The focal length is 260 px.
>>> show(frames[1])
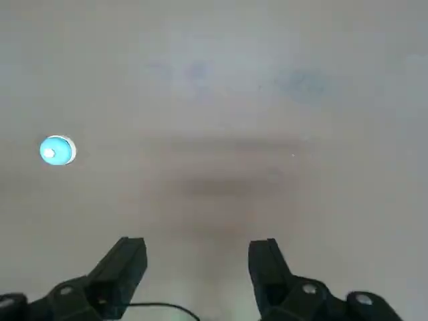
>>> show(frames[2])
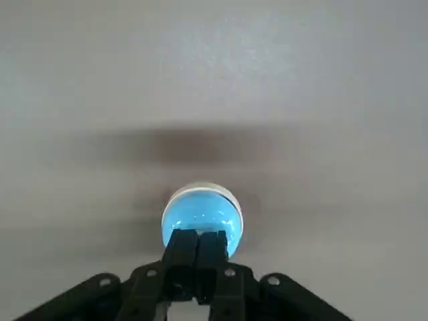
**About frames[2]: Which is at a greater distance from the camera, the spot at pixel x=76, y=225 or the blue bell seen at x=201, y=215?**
The spot at pixel x=76, y=225.

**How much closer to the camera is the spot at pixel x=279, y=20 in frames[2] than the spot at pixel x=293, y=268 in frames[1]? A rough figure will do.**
45 centimeters.

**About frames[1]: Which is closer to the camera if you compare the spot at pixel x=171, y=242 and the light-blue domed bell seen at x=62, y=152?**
The light-blue domed bell seen at x=62, y=152.

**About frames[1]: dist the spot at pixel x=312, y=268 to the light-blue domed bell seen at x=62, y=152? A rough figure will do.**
62 centimeters.

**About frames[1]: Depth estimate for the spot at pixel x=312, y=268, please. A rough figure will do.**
62 centimeters.

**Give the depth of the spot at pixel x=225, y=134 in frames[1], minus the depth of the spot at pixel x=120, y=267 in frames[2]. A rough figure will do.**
32 centimeters.

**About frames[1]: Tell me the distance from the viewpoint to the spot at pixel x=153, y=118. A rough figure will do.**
53 centimeters.

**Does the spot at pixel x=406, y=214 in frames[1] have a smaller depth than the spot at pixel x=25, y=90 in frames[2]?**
No.

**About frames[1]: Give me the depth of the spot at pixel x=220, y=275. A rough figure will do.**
63 centimeters.

